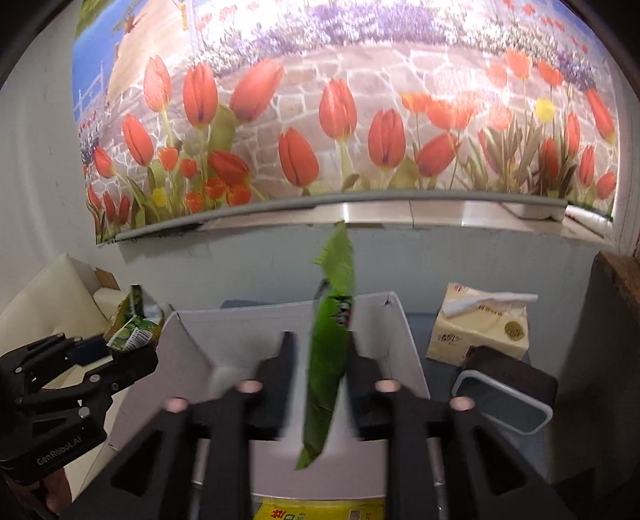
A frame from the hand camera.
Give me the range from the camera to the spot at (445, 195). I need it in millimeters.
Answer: ~344 mm.
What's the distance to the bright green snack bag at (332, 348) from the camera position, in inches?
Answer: ~3.4 in.
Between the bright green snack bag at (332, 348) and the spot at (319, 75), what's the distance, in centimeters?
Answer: ~37.1 cm.
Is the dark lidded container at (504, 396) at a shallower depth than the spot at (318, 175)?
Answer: Yes.
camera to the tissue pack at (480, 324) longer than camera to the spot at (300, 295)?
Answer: No.
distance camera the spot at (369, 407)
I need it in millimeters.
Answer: ~68 mm.
